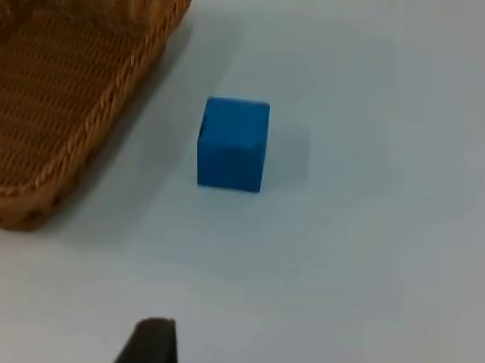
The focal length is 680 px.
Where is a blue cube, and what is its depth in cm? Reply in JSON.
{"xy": [233, 143], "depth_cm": 49.3}
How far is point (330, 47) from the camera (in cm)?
64.8
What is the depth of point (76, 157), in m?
0.47
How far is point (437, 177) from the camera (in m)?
0.54
